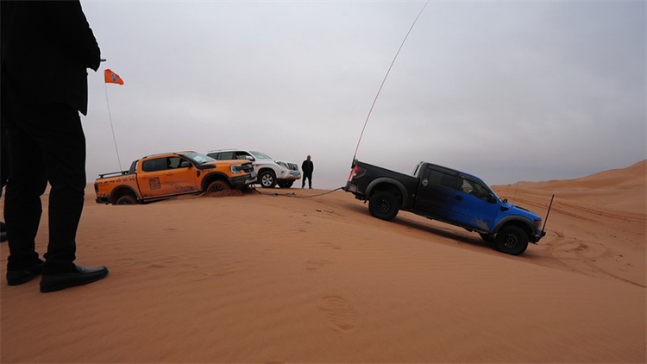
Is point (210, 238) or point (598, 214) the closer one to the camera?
point (210, 238)

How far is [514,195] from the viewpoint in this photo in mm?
21406

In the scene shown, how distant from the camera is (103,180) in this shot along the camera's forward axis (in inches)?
404

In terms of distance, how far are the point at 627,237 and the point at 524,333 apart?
1754 centimetres

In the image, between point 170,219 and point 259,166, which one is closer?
point 170,219

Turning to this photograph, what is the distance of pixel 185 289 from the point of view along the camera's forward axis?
7.44 feet

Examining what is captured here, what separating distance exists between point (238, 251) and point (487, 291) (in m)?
2.75

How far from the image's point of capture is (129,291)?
2180mm

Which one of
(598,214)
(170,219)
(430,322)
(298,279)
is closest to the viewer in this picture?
(430,322)

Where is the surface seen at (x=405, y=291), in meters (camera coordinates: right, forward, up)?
(0.76, 2.69, -1.02)

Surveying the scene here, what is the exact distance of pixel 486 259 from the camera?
4.63 metres

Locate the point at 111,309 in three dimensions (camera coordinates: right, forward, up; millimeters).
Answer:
(-1427, 1939, -858)

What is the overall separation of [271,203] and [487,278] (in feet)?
21.2

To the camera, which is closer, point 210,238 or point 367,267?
point 367,267

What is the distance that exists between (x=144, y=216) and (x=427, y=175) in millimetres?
7518

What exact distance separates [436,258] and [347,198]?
10.5 meters

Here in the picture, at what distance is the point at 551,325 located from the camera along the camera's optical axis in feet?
7.83

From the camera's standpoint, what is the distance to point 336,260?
3.48m

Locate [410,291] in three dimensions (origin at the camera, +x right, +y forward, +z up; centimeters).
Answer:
(81, 268, -102)

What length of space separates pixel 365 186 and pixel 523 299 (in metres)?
6.49

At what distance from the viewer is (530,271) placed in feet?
13.9

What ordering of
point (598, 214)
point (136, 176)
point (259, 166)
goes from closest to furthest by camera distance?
1. point (136, 176)
2. point (259, 166)
3. point (598, 214)

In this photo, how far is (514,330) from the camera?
220 centimetres
